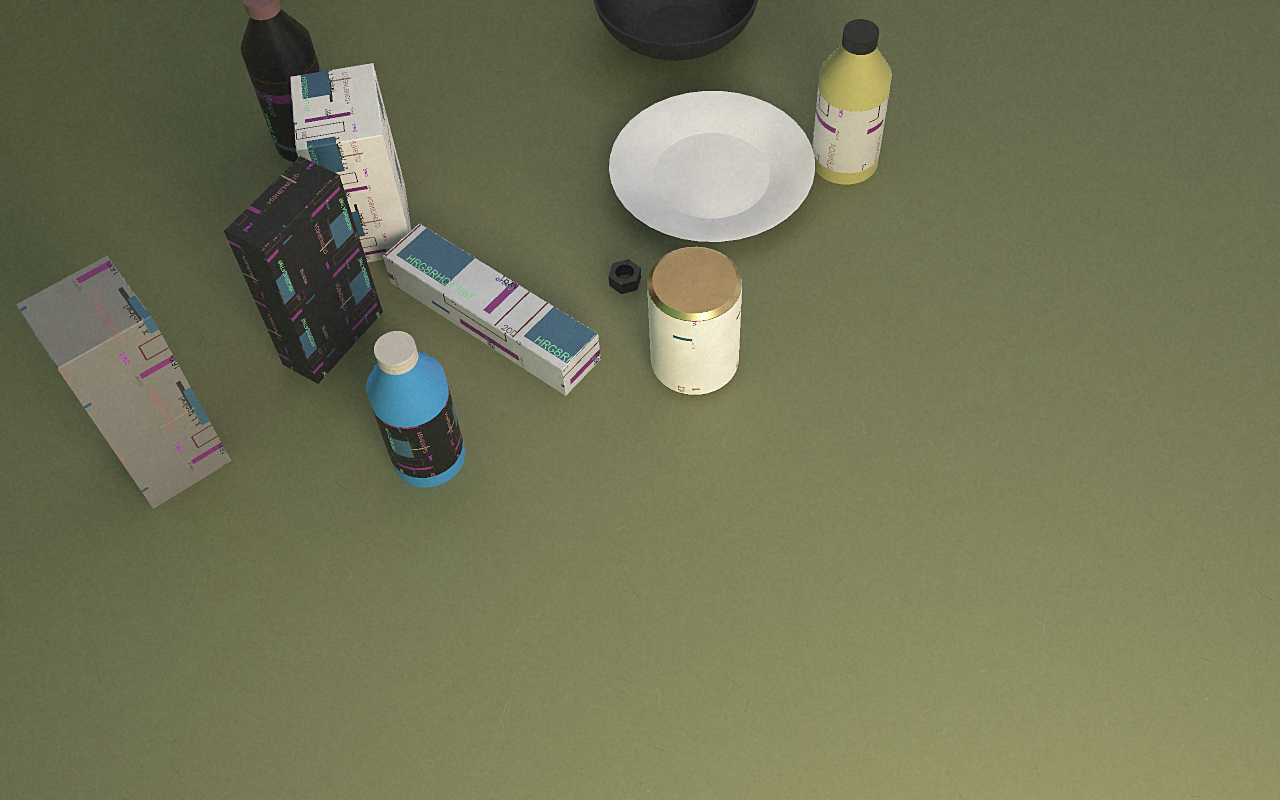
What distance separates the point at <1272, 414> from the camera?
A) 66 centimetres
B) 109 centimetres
B
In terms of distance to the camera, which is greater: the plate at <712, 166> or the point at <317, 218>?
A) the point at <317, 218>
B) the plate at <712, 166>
B
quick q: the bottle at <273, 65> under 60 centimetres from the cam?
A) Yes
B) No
B
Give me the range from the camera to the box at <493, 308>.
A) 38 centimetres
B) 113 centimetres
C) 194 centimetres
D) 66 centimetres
B
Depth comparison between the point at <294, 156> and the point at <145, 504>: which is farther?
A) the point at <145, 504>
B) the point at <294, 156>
B
